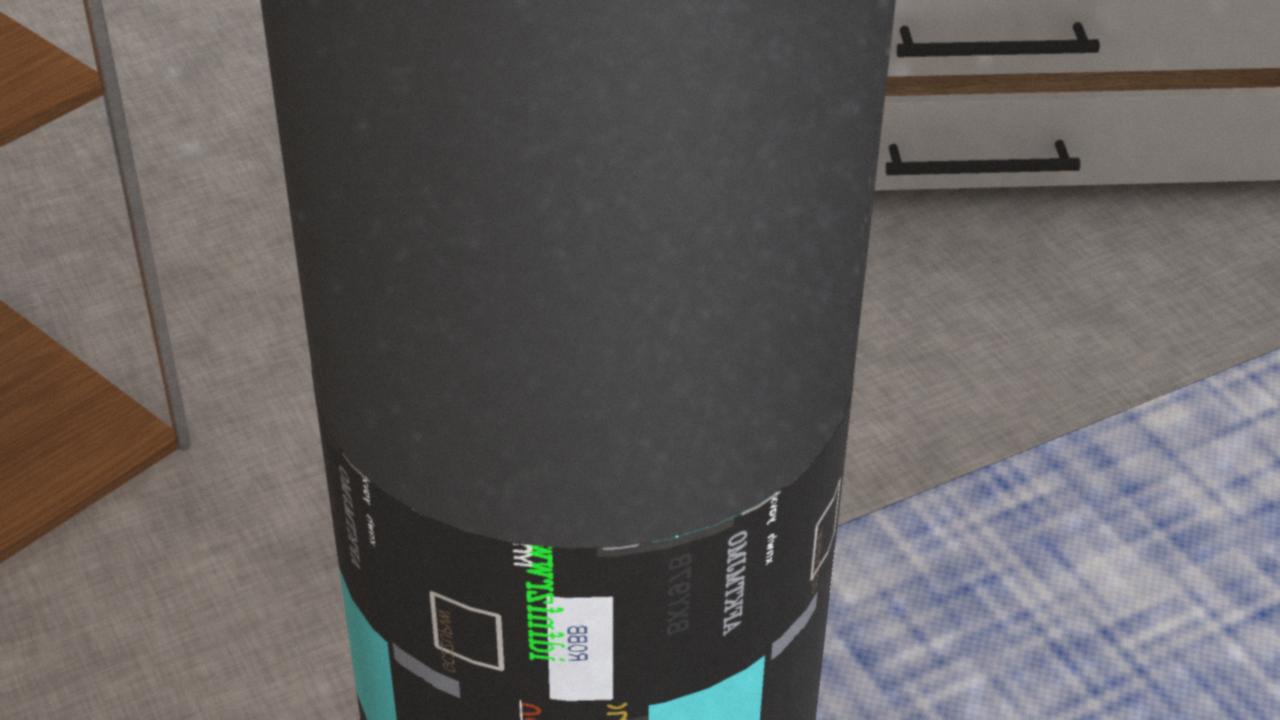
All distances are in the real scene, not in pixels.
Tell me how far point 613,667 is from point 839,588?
19.0 centimetres

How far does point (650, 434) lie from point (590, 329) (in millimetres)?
22

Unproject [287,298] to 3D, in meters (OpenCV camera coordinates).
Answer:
(-0.286, -0.050, 1.573)

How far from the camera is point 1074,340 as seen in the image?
1.543 metres

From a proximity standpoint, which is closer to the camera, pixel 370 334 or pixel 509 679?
pixel 370 334

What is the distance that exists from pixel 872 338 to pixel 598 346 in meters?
1.300

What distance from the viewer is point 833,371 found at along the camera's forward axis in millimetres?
289

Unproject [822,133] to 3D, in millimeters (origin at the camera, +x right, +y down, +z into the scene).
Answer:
(24, -29, 251)

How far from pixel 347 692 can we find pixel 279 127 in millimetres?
1046

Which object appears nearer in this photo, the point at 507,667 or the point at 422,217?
the point at 422,217

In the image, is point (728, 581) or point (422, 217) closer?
point (422, 217)

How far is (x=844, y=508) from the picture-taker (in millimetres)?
1403

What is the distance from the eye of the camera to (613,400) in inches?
10.39

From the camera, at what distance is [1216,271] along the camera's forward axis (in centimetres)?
161.0

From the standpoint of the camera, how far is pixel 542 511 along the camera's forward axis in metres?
0.279

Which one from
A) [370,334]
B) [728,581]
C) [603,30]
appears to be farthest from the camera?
[728,581]

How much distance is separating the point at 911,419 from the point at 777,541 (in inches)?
46.77

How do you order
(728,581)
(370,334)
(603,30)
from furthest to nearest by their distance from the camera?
(728,581) > (370,334) > (603,30)

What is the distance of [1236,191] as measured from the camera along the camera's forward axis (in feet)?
5.554

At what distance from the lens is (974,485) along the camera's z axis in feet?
1.676

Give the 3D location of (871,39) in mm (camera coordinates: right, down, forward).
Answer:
(30, -42, 252)

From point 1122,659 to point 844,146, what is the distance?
0.817 feet

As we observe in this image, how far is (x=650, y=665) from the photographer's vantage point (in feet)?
0.995
